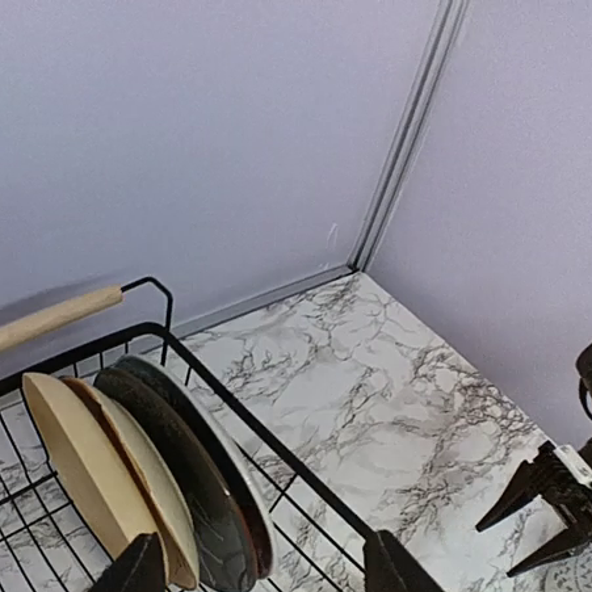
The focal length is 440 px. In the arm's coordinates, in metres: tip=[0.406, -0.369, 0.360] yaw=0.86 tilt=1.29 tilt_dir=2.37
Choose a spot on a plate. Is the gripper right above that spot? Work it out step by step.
Plate: pixel (221, 532)
Where the gripper would land: below the picture
Gap right in the picture ≈ 0.007 m
Gap up in the picture ≈ 0.080 m
Picture right, in the arm's axes = (cos(yaw), sin(yaw)) = (cos(0.86), sin(0.86)) = (0.652, 0.758)
Picture up, in the arm's axes = (-sin(yaw), cos(yaw)) = (-0.758, 0.652)
Move = gap right * picture right + gap up * picture up = 0.007 * (0.652, 0.758) + 0.080 * (-0.758, 0.652) = (-0.056, 0.057) m
New position = tip + move = (0.406, -0.369) + (-0.056, 0.057) = (0.350, -0.312) m
Length of the move = sqrt((-0.056)^2 + 0.057^2) = 0.080 m
Lined up (within 0.02 m)? 0.080 >= 0.02, so no
